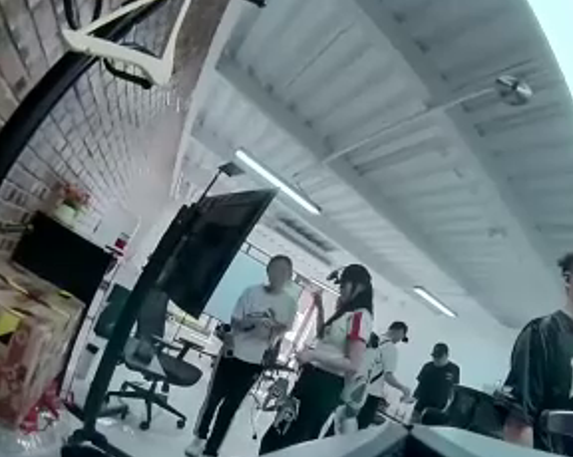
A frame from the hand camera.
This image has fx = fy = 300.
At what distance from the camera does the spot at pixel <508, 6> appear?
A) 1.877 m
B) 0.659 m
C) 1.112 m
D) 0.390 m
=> C
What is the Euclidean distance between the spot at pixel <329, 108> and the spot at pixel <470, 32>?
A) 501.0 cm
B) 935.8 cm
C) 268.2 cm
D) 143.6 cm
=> D
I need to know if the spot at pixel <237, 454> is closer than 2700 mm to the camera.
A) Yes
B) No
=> A
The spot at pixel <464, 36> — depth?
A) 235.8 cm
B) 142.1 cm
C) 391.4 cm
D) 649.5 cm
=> B
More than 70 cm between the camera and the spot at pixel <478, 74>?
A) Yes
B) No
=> A
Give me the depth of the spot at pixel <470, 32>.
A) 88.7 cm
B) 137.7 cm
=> B
